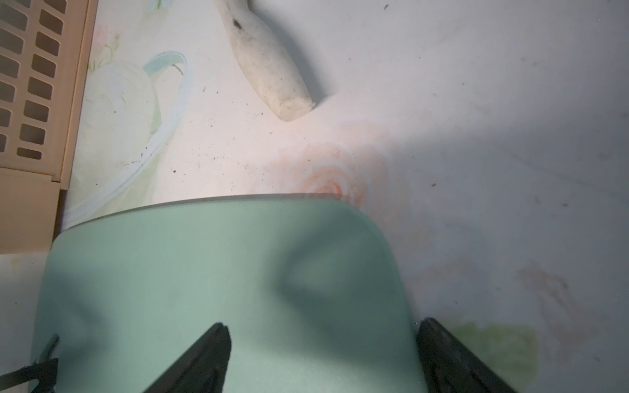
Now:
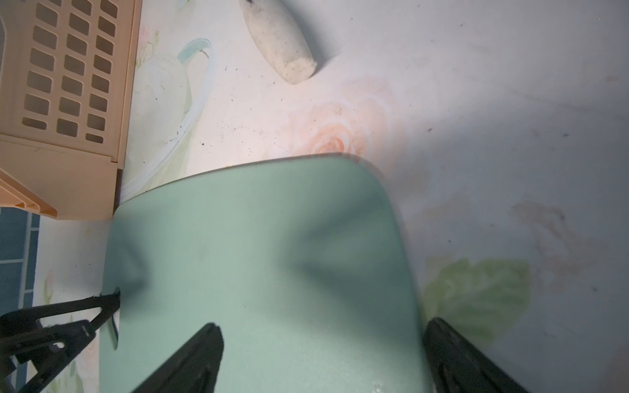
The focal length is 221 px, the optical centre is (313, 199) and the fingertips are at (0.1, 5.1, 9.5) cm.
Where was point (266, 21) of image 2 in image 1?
[258, 52]
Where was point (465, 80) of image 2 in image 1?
[467, 139]
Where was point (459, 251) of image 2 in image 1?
[466, 314]
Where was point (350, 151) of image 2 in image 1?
[349, 198]
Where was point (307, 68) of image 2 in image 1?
[304, 108]
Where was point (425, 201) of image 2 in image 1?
[429, 259]
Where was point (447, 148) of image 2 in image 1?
[452, 206]
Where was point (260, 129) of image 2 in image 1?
[246, 163]
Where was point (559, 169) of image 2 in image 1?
[560, 237]
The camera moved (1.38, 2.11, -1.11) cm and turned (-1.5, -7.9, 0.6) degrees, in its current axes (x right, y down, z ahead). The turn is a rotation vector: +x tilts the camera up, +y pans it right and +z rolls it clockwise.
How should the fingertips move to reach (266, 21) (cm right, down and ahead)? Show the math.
Same point in image 1: (258, 52)
Lens distortion: small, but non-square pixels can throw off triangulation
Depth by eye ~ 12.8 cm
Right of the camera ~ -2.7 cm
Down from the camera ~ -9.7 cm
Offset = (right, down, depth) - fingertips = (-2.7, -9.7, 12.8) - (0.1, 5.1, 9.5) = (-2.8, -14.8, 3.3) cm
Between the fingers? no
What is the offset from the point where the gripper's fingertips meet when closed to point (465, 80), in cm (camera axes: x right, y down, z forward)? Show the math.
Same point in image 1: (467, 139)
Lens distortion: small
With the camera's turn undone = (467, 139) rotated by (1.5, 7.9, -0.6) degrees = (518, 123)
Parallax in x = 518 - 465 = 53 px
Pixels from centre = 518 - 313 = 205 px
Depth = (focal length * move right - pixels from centre * move ahead) / parallax = (221 * 1.38 - 205 * (-1.11)) / 53 = (304.98 - (-227.55)) / 53 = 532.53 / 53 = 10.0 cm
Right of the camera ~ 6.9 cm
Down from the camera ~ -5.0 cm
Offset = (right, down, depth) - fingertips = (6.9, -5.0, 10.0) - (0.1, 5.1, 9.5) = (6.8, -10.1, 0.5) cm
Between the fingers? no
